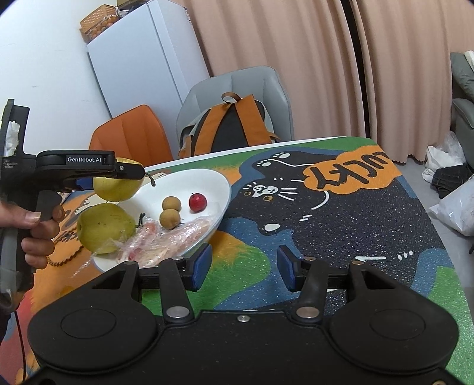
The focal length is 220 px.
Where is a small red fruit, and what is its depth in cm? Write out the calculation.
Location: (198, 202)
Edge pixels: (188, 203), (207, 203)
Size in the image = 207 - 188 = 19 px
Real size ~ 2.5 cm
Distance = focal length * real size / size in the image = 220 * 2.5 / 19 = 28.9 cm
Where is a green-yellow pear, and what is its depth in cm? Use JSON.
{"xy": [102, 222], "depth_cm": 21.8}
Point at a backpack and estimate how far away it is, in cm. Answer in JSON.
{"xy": [242, 123], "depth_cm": 68.5}
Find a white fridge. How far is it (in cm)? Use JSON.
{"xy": [147, 59], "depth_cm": 90.4}
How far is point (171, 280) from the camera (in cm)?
7.6
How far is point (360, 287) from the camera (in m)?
0.067
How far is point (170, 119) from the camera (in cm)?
108.6
